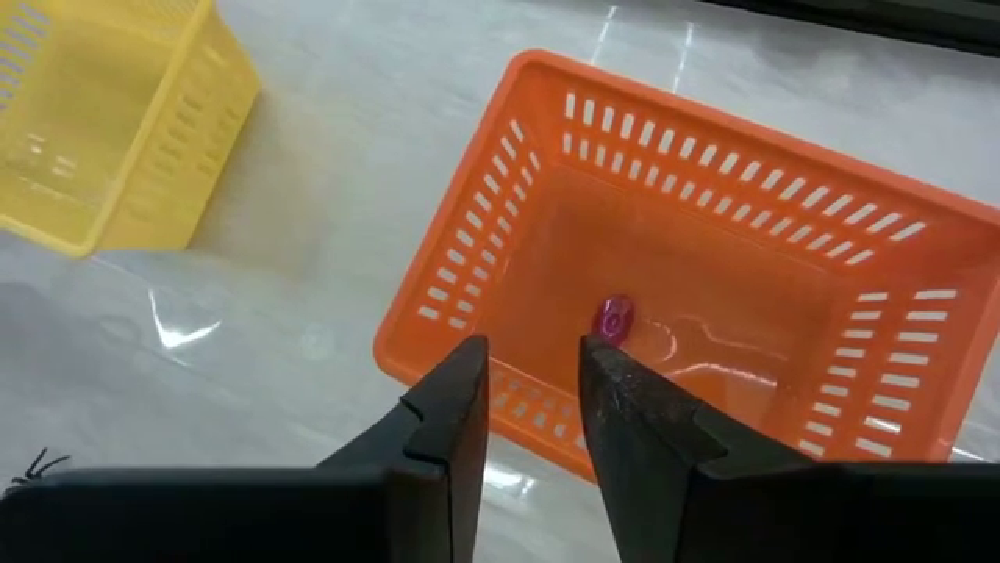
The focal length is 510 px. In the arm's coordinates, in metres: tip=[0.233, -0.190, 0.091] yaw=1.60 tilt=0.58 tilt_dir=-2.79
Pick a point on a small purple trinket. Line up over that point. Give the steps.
Small purple trinket: at (616, 313)
Where the gripper would land: (571, 371)
Gap right in the picture ≈ 0.018 m
Gap up in the picture ≈ 0.021 m
Picture right, in the arm's axes = (cos(yaw), sin(yaw)) = (cos(1.60), sin(1.60)) = (-0.029, 1.000)
Picture up, in the arm's axes = (-sin(yaw), cos(yaw)) = (-1.000, -0.029)
Move = gap right × picture right + gap up × picture up = 0.018 × (-0.029, 1.000) + 0.021 × (-1.000, -0.029) = (-0.022, 0.017) m
Goal = tip + move = (0.233, -0.190) + (-0.022, 0.017) = (0.211, -0.173) m
Distance to move = √((-0.022)² + 0.017²) = 0.028 m
Already lined up (within 0.02 m)? 0.028 ≥ 0.02, so no
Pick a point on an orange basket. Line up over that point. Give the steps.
Orange basket: at (803, 266)
Where the gripper would land: (571, 371)
Gap right in the picture ≈ 0.088 m
Gap up in the picture ≈ 0.038 m
Picture right, in the arm's axes = (cos(yaw), sin(yaw)) = (cos(1.60), sin(1.60)) = (-0.029, 1.000)
Picture up, in the arm's axes = (-sin(yaw), cos(yaw)) = (-1.000, -0.029)
Move = gap right × picture right + gap up × picture up = 0.088 × (-0.029, 1.000) + 0.038 × (-1.000, -0.029) = (-0.041, 0.087) m
Goal = tip + move = (0.233, -0.190) + (-0.041, 0.087) = (0.192, -0.103) m
Distance to move = √((-0.041)² + 0.087²) = 0.096 m
Already lined up (within 0.02 m)? 0.096 ≥ 0.02, so no
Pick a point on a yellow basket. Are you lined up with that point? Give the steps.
Yellow basket: at (130, 83)
Where the gripper would land: (571, 371)
Gap right in the picture ≈ -0.213 m
Gap up in the picture ≈ 0.140 m
Picture right, in the arm's axes = (cos(yaw), sin(yaw)) = (cos(1.60), sin(1.60)) = (-0.029, 1.000)
Picture up, in the arm's axes = (-sin(yaw), cos(yaw)) = (-1.000, -0.029)
Move = gap right × picture right + gap up × picture up = -0.213 × (-0.029, 1.000) + 0.140 × (-1.000, -0.029) = (-0.134, -0.217) m
Goal = tip + move = (0.233, -0.190) + (-0.134, -0.217) = (0.099, -0.407) m
Distance to move = √((-0.134)² + (-0.217)²) = 0.255 m
Lined up (within 0.02 m)? 0.255 ≥ 0.02, so no
